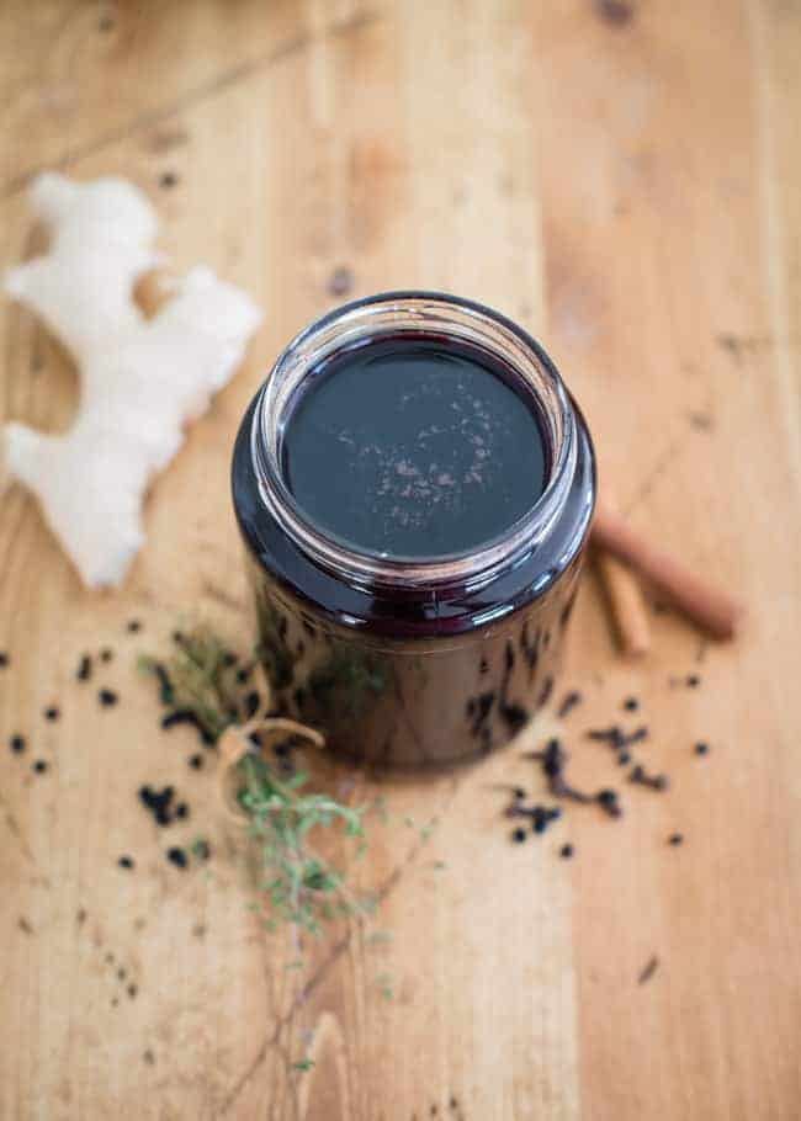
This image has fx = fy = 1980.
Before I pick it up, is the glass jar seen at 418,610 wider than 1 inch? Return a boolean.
True
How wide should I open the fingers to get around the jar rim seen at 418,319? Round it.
The real width of the jar rim seen at 418,319 is roughly 3 inches.
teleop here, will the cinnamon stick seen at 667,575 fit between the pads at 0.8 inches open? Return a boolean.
True
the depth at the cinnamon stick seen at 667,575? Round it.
The cinnamon stick seen at 667,575 appears at a camera distance of 22 inches.
